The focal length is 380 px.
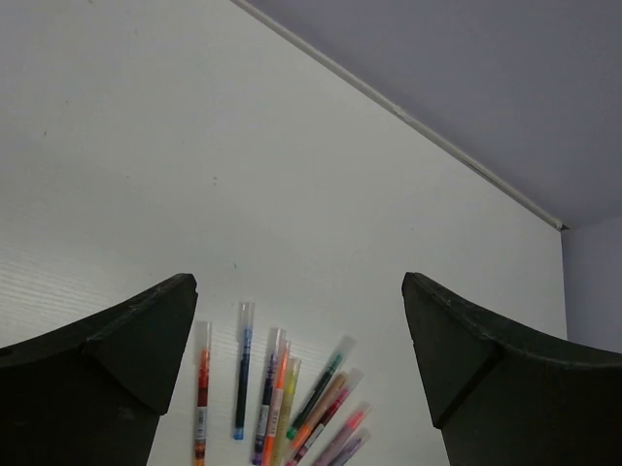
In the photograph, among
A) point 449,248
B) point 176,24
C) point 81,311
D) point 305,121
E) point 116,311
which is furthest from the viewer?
point 449,248

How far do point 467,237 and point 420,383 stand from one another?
10.95 inches

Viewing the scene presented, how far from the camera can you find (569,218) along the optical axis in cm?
86.0

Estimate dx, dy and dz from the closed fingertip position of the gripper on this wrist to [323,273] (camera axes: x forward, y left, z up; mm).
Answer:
(345, -18, -29)

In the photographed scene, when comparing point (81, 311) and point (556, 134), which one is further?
point (556, 134)

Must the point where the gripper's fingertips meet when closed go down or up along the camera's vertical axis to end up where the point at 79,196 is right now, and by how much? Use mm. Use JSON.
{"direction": "up", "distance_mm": 57}

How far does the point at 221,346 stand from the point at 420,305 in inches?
12.57

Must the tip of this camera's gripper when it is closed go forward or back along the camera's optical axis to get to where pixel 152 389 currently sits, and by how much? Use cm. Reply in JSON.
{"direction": "back", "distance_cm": 4.0}

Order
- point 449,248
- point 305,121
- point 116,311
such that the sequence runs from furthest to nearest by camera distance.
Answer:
point 449,248 → point 305,121 → point 116,311

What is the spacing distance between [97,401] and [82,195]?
0.345 m

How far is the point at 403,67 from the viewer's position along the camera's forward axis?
57.7 cm

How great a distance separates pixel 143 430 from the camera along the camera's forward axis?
105 mm

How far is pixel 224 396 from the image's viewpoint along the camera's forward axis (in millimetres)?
392

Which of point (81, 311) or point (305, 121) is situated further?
point (305, 121)

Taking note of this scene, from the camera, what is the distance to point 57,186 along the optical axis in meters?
0.359

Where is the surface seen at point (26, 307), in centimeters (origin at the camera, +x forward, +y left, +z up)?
(32.5, 24.8, -5.9)

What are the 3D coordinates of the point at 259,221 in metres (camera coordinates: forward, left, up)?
(0.463, 0.067, 0.020)

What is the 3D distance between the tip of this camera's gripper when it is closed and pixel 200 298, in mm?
283

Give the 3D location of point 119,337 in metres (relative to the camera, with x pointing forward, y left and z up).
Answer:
(0.092, 0.048, -0.024)

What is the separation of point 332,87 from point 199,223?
12.28 inches

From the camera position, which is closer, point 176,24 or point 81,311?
point 81,311

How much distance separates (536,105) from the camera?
59.2cm

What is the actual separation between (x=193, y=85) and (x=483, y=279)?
553 mm

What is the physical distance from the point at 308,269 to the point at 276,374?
0.132m

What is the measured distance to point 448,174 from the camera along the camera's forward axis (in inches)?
27.07

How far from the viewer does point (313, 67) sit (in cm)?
57.4

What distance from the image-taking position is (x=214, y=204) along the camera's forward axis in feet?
1.441
